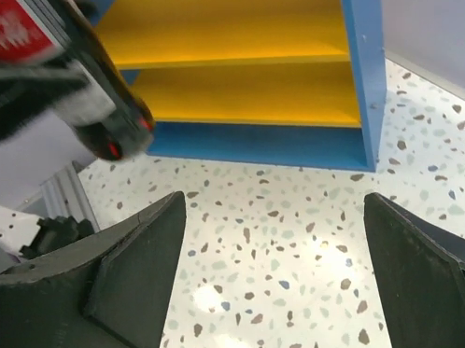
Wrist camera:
Input: gripper pushed 0.2 m where it points... still short of the dark red-capped cola bottle?
[A] No
[B] Yes
Output: A
Input: So is the dark red-capped cola bottle left of the fingers, or right of them?
[A] left
[B] right
Output: A
